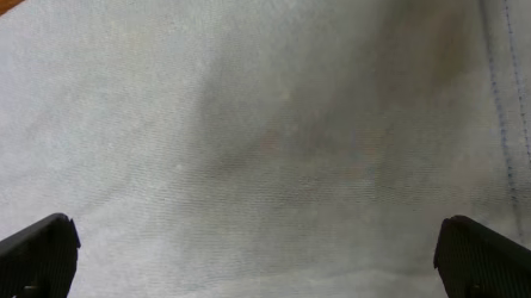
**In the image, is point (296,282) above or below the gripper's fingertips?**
below

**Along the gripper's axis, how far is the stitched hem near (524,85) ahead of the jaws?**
0.044 m

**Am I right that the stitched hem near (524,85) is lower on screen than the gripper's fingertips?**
no

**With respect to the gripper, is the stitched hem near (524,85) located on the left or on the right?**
right

